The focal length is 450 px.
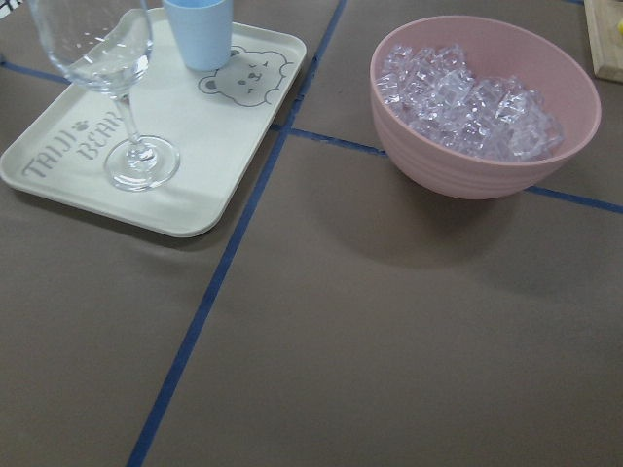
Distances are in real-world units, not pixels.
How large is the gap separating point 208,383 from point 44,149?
0.296m

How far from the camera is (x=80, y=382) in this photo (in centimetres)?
32.9

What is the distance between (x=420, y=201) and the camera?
1.438 ft

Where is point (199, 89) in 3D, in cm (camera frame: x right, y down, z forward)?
(-12.7, -16.5, 50.9)

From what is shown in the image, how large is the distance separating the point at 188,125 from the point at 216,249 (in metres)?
0.159

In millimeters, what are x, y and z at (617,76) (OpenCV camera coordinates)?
(377, -197, 555)

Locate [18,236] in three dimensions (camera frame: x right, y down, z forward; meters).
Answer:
(-0.257, 0.001, 0.394)

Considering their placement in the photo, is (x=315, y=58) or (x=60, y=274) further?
(x=315, y=58)

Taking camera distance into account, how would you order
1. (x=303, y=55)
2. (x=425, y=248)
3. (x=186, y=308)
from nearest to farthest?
(x=186, y=308)
(x=425, y=248)
(x=303, y=55)

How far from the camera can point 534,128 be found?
40.9 centimetres

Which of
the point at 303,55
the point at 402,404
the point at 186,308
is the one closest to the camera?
the point at 402,404

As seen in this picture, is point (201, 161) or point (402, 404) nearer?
point (402, 404)

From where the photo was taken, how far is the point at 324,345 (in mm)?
354

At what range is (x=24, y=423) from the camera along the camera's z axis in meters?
0.312

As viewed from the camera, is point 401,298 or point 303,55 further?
point 303,55

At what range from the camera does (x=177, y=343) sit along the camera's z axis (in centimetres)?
34.9

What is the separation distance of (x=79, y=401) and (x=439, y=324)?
0.277 meters

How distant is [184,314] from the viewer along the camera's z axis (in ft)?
1.189

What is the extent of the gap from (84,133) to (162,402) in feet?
0.958

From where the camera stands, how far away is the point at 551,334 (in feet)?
1.211

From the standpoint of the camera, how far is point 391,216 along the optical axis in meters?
0.427

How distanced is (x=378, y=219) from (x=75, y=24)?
28.3cm

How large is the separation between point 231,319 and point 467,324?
7.55 inches
